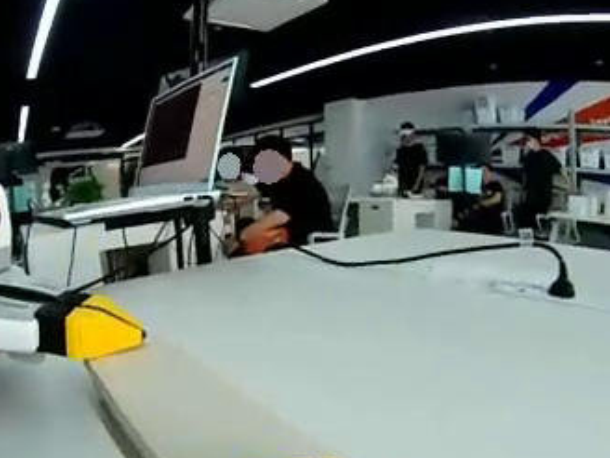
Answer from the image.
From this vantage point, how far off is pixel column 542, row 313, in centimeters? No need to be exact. 35 centimeters.
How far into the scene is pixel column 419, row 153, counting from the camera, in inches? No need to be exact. 187 inches.
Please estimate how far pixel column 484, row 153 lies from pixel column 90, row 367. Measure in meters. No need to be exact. 4.58 meters.
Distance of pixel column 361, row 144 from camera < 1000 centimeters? Yes.
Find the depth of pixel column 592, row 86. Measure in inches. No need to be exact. 152 inches.
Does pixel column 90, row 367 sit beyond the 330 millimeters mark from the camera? No.
